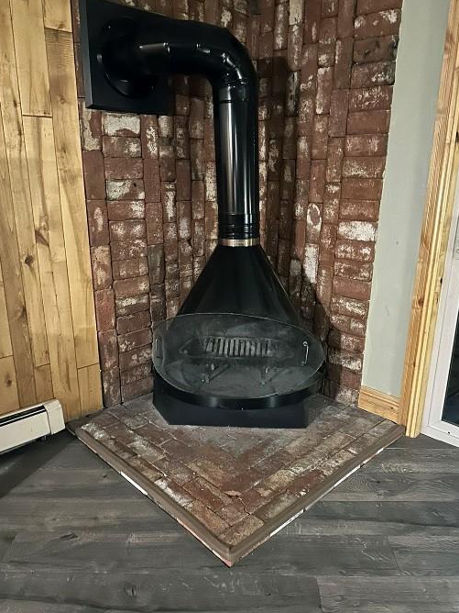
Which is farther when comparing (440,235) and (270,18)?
(270,18)

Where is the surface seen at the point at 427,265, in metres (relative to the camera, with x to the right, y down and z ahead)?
(0.84, -0.17, 2.06)

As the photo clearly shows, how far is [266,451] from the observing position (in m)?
2.05

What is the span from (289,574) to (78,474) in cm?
94

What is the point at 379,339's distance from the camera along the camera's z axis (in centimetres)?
232

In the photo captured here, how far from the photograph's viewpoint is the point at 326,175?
2345 mm

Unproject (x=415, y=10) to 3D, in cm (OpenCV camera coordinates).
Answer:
(74, -117, 196)

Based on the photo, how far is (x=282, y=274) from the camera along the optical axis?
2698 mm

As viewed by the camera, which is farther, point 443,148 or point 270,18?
point 270,18

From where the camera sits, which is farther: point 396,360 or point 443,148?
point 396,360

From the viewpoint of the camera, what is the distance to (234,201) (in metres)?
2.16

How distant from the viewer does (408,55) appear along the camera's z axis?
2003 mm

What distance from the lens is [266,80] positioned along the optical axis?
254cm

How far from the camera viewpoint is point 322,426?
226 centimetres

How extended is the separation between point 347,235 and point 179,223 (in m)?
0.84

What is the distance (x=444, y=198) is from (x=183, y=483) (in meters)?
1.53

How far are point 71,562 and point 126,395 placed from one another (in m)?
1.03

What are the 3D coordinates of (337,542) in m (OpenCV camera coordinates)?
(0.36, 0.79, 1.60)

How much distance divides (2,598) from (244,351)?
127 centimetres

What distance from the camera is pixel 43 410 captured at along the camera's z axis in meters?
2.14

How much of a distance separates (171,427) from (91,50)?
1640 mm
